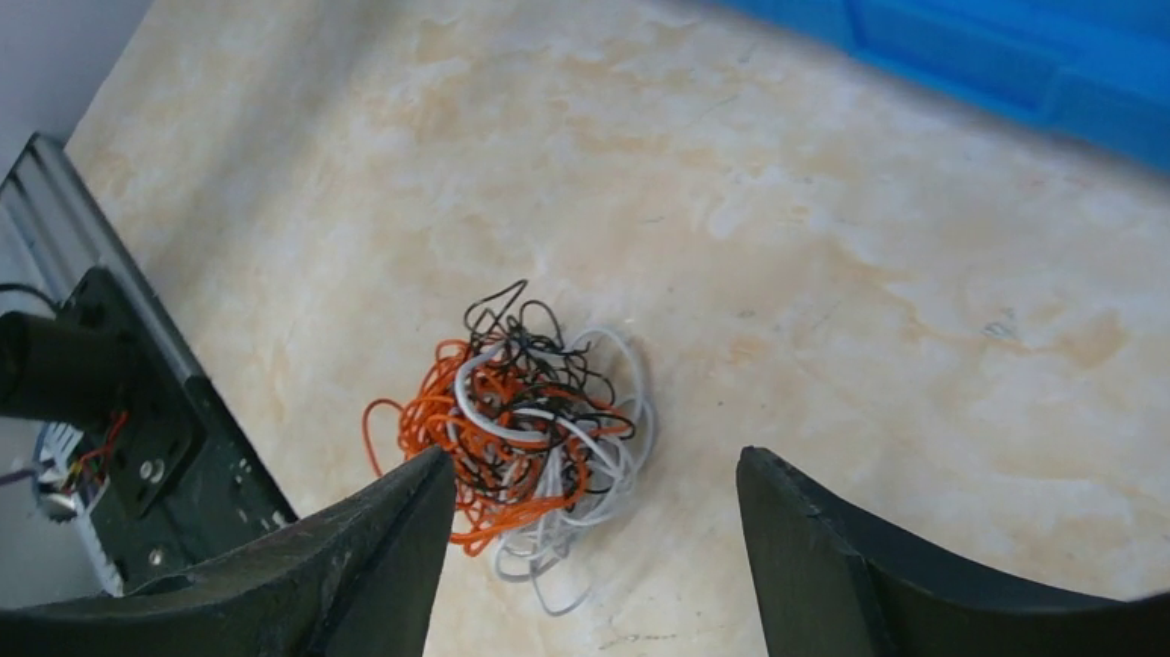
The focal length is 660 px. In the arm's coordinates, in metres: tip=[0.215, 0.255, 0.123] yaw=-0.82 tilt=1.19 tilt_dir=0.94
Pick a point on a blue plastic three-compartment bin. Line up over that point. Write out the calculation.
Blue plastic three-compartment bin: pixel (1126, 74)
Spot straight below the gripper: (729, 498)
Offset right in the image ~ 0.128 m
Offset up in the image ~ 0.099 m
Image right, in the arm's axes = (cos(yaw), sin(yaw)) = (cos(-0.82), sin(-0.82)) = (0.682, -0.731)
Image up, in the arm's axes = (-sin(yaw), cos(yaw)) = (0.731, 0.682)
Move = offset right * image right + offset up * image up = 0.128 * (0.682, -0.731) + 0.099 * (0.731, 0.682) = (0.160, -0.026) m
Goal = tip + move = (0.215, 0.255) + (0.160, -0.026) = (0.375, 0.229) m
Distance to move = sqrt(0.160**2 + (-0.026)**2) = 0.162 m
Lined up already (within 0.02 m)? 0.162 >= 0.02, so no
